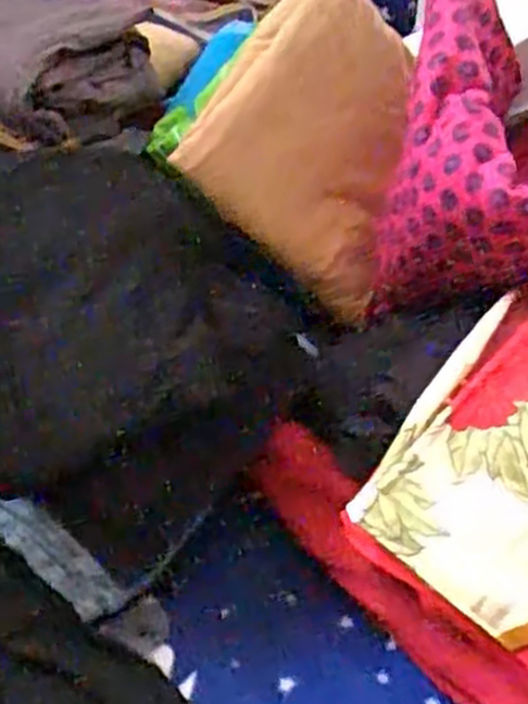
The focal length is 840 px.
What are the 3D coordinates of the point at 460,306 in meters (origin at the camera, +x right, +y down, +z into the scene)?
(0.165, -0.038, 0.720)

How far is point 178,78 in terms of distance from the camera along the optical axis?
879 millimetres

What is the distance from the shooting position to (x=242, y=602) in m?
0.627

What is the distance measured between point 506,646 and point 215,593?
21.0 cm

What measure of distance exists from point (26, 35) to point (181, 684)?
0.637m

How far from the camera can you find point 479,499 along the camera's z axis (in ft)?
1.857

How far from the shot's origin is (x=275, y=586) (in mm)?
637

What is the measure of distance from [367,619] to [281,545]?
8.3 cm

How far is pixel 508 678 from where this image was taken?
53.4 cm

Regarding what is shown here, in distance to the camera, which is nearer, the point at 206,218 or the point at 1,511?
the point at 1,511

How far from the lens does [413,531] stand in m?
0.550

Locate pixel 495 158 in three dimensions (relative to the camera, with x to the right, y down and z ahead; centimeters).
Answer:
(18.1, -15.2, 66.5)

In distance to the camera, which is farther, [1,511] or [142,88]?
[142,88]

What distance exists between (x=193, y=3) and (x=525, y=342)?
1.120m

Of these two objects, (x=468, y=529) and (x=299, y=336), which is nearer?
(x=468, y=529)

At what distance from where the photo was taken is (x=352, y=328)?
0.741 metres

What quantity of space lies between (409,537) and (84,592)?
0.760 feet

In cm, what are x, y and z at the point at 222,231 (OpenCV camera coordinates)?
(-4.0, -11.4, 79.4)

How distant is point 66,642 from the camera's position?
0.587m

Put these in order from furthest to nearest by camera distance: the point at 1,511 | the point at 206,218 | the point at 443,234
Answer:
the point at 206,218 → the point at 443,234 → the point at 1,511

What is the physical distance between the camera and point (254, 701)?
57.6 cm

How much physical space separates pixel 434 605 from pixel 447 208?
1.025 feet

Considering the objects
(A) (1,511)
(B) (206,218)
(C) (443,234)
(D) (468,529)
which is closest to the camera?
(D) (468,529)
